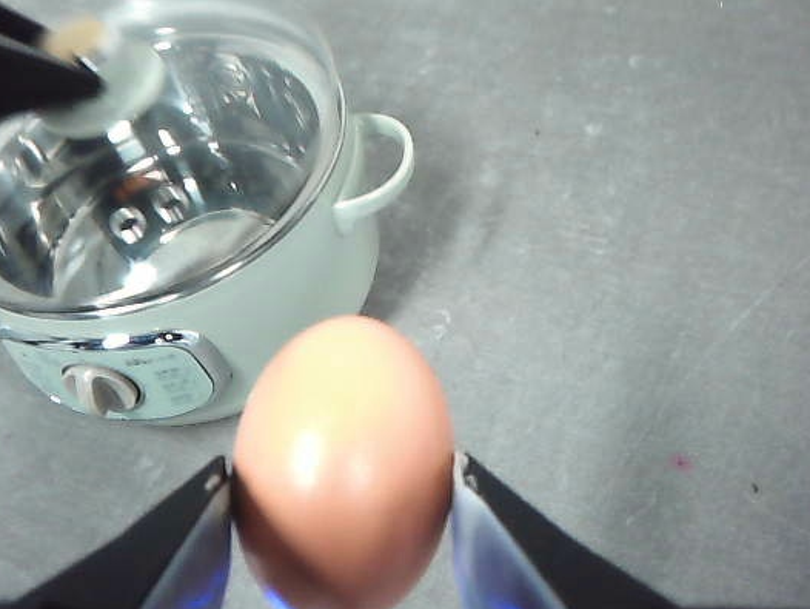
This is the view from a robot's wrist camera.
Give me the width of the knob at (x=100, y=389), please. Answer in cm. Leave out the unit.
3.9
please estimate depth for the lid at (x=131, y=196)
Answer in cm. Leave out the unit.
49.6
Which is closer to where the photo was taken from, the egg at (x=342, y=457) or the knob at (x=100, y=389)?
egg
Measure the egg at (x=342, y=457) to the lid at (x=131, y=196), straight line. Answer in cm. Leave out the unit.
43.1
